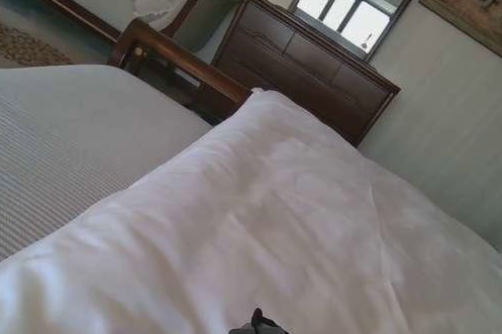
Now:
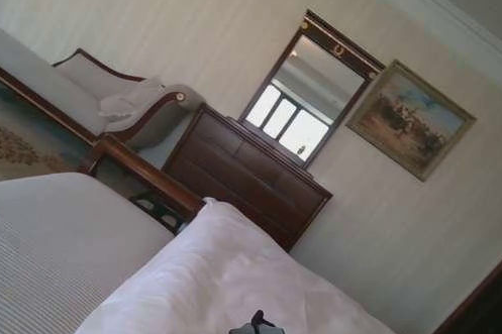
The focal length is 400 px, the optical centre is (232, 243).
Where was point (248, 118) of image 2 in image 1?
[302, 7]
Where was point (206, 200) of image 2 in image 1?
[254, 90]
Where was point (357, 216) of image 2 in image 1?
[428, 115]
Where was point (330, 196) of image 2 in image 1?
[398, 90]
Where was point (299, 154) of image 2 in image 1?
[361, 47]
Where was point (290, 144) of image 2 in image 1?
[351, 38]
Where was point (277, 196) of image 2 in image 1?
[335, 95]
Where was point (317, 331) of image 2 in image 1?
[389, 218]
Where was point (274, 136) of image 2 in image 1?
[334, 27]
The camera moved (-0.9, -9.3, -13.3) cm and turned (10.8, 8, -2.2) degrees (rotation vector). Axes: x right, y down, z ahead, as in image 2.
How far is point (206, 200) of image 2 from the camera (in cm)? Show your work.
Same point in image 1: (254, 90)
Lens distortion: small
Without the rotation = (254, 90) rotated by (-10.8, -8, 2.2) degrees = (202, 171)
Shift in y = 171 - 200 = -29 px
Pixels from centre = 171 - 243 = -72 px
Depth = (focal length * move down - pixels from centre * move ahead) / shift = (400 * (-9.3) - (-72) * (-13.3)) / (-29) = (-3720 - 957.6) / (-29) = -4677.6 / (-29) = 161.3 cm
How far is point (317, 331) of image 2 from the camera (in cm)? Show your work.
Same point in image 1: (389, 218)
Lens distortion: small
Without the rotation = (389, 218) rotated by (-10.8, -8, 2.2) degrees = (328, 298)
Shift in y = 298 - 331 = -33 px
Pixels from centre = 298 - 243 = 55 px
Depth = (focal length * move down - pixels from centre * move ahead) / shift = (400 * (-9.3) - 55 * (-13.3)) / (-33) = (-3720 - (-731.5)) / (-33) = -2988.5 / (-33) = 90.6 cm
